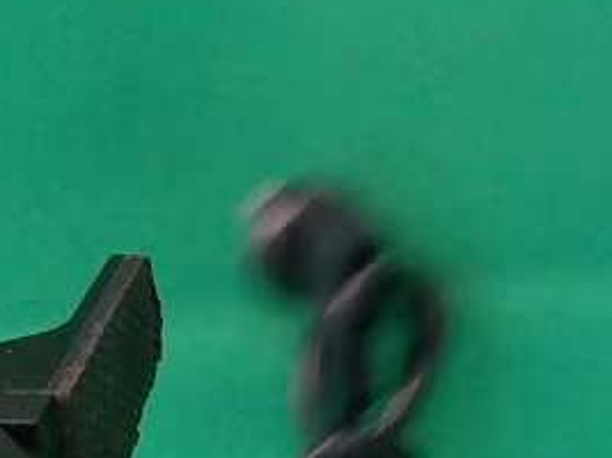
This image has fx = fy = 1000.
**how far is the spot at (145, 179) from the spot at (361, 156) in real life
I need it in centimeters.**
6.9 centimeters.

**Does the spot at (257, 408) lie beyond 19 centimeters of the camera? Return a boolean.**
True

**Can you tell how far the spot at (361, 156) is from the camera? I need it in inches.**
12.3 inches.

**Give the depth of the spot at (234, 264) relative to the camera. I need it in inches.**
12.5 inches.

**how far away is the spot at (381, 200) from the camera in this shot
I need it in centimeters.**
31.1 centimeters.

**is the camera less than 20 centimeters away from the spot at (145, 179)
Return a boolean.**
False

